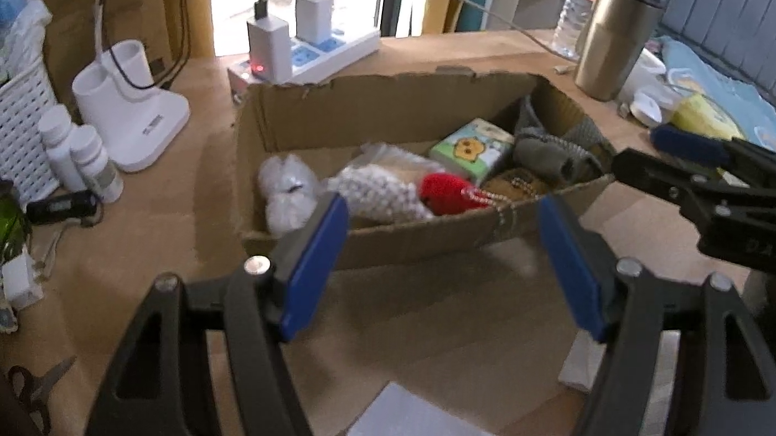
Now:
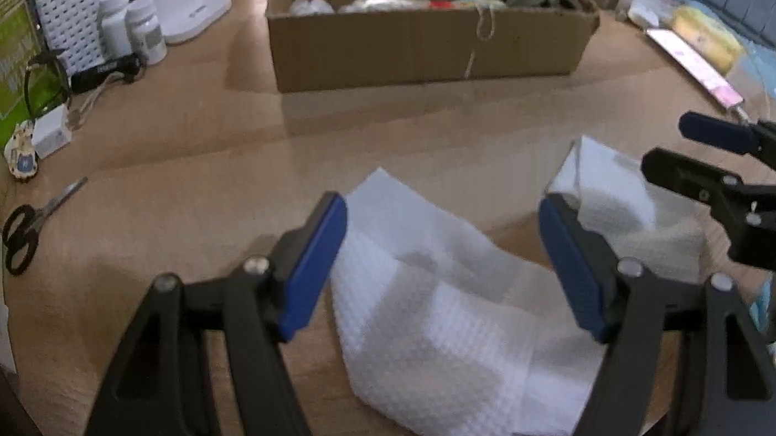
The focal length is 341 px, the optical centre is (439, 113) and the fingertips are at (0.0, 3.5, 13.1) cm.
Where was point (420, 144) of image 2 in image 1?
[428, 346]
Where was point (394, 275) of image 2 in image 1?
out of view
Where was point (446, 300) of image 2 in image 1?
out of view
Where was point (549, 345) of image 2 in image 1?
out of view
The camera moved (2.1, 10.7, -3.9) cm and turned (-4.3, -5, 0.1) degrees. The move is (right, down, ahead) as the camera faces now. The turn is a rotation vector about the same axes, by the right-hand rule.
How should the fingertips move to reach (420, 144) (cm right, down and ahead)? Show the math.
Match in image 1: (428, 346)
Lens distortion: too large to triangulate
Depth by eye ~ 21.6 cm
Right of the camera = (x - centre x) * depth / focal length = (420 - 439) * 21.6 / 341 = -1.2 cm
Down from the camera = (y - centre y) * depth / focal length = (144 - 113) * 21.6 / 341 = 2.0 cm
Offset = (right, down, depth) - fingertips = (-1.2, 2.0, 21.6) - (0.0, 3.5, 13.1) = (-1.2, -1.5, 8.5) cm
Between the fingers? no
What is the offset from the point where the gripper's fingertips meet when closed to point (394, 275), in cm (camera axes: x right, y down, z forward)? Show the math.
Match in image 1: out of view, so can't triangulate
Depth by eye ~ 14.4 cm
Right of the camera ~ -2.1 cm
Down from the camera ~ 7.5 cm
Offset = (right, down, depth) - fingertips = (-2.1, 7.5, 14.4) - (0.0, 3.5, 13.1) = (-2.1, 4.0, 1.3) cm
Between the fingers? no
